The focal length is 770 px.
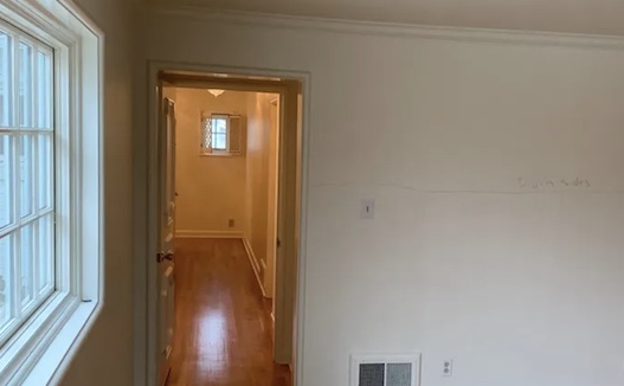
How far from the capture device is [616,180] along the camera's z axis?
14.6 feet

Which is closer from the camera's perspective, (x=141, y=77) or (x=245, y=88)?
(x=141, y=77)

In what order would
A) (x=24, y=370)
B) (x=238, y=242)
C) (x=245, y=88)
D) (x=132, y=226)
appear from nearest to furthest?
(x=24, y=370) → (x=132, y=226) → (x=245, y=88) → (x=238, y=242)

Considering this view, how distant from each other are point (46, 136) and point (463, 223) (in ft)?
8.47

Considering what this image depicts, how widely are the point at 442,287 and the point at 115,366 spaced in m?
1.94

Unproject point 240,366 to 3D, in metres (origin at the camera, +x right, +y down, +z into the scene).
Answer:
(-0.48, 1.18, 5.22)

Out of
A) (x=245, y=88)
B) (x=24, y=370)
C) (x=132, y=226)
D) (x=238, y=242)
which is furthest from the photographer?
(x=238, y=242)

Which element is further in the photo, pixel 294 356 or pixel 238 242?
pixel 238 242

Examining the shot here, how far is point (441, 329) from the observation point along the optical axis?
14.5ft

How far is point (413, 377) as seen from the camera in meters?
4.41

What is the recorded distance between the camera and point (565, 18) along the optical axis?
12.7ft

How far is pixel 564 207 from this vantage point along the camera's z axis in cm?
444

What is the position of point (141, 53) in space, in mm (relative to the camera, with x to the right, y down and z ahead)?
(-877, -715, 4121)

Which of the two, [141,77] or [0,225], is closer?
[0,225]

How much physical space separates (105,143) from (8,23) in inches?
35.8

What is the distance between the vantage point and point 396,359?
4393mm

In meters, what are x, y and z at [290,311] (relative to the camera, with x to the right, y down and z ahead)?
(-0.14, 0.82, 5.28)

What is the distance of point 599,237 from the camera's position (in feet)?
14.7

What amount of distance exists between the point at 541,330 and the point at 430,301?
72 centimetres

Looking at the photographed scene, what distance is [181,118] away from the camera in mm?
11660

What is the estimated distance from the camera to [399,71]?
4.29m

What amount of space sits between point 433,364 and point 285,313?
1265 millimetres

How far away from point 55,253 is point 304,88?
200 cm
